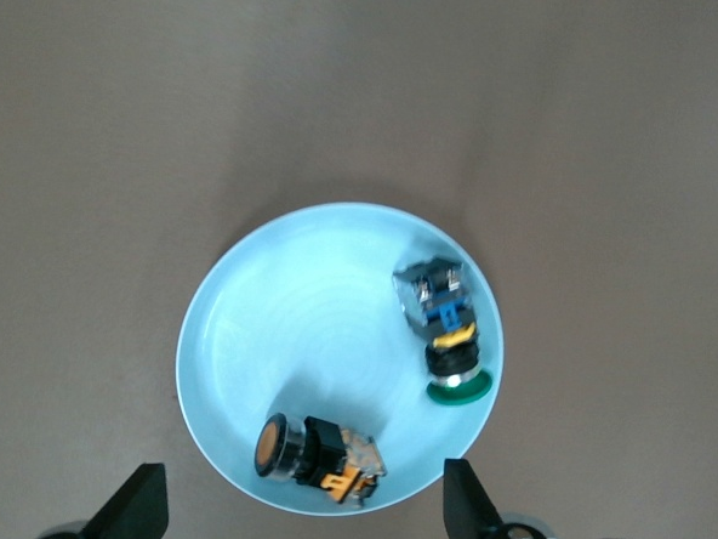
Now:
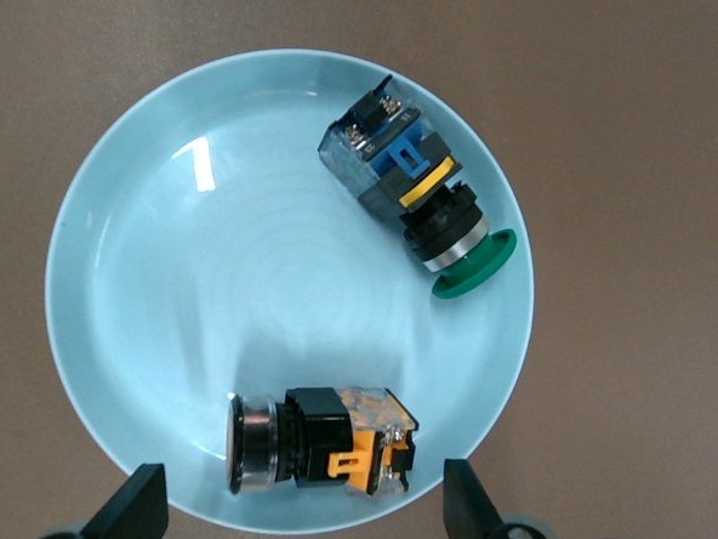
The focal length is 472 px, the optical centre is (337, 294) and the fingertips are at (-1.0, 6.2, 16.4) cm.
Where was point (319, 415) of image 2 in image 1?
[329, 447]
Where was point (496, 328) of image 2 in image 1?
[454, 425]
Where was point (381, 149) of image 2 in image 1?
[436, 306]
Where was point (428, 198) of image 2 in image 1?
[450, 348]
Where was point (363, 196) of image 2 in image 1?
[410, 318]
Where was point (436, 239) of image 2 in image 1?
[443, 369]
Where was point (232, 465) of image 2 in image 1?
[268, 460]
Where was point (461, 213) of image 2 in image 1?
[466, 359]
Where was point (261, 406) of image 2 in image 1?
[297, 429]
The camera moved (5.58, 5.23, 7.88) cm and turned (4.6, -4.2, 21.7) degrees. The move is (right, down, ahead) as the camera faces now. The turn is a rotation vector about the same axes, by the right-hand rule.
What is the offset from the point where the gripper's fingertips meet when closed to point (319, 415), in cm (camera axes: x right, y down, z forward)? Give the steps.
Same point in image 1: (329, 447)
Lens distortion: small
Corrected for the turn = (329, 447) rotated by (-4.6, 4.2, -21.7) degrees = (430, 475)
Shift in x = 430 - 319 = 111 px
Pixels from centre = 430 - 337 = 93 px
Depth = (focal length * move right - pixels from centre * move ahead) / shift = (472 * 5.58 - 93 * 7.88) / 111 = (2633.76 - 732.84) / 111 = 1900.92 / 111 = 17.1 cm
Right of the camera = (x - centre x) * depth / focal length = (319 - 337) * 17.1 / 472 = -0.7 cm
Down from the camera = (y - centre y) * depth / focal length = (415 - 294) * 17.1 / 472 = 4.4 cm
Offset = (right, down, depth) - fingertips = (-0.7, 4.4, 17.1) - (-1.0, 6.2, 16.4) = (0.3, -1.8, 0.7) cm
Between the fingers? maybe
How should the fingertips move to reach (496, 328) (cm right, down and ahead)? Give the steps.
Same point in image 1: (454, 425)
Lens distortion: small
Corrected for the turn = (454, 425) rotated by (-4.6, 4.2, -21.7) degrees = (544, 407)
Shift in y = 407 - 328 = 79 px
Pixels from centre = 407 - 294 = 113 px
Depth = (focal length * move down - pixels from centre * move ahead) / shift = (472 * 5.23 - 113 * 7.88) / 79 = (2468.56 - 890.44) / 79 = 1578.12 / 79 = 20.0 cm
Right of the camera = (x - centre x) * depth / focal length = (496 - 337) * 20.0 / 472 = 6.7 cm
Down from the camera = (y - centre y) * depth / focal length = (328 - 294) * 20.0 / 472 = 1.4 cm
Offset = (right, down, depth) - fingertips = (6.7, 1.4, 20.0) - (-1.0, 6.2, 16.4) = (7.7, -4.8, 3.6) cm
Between the fingers? no
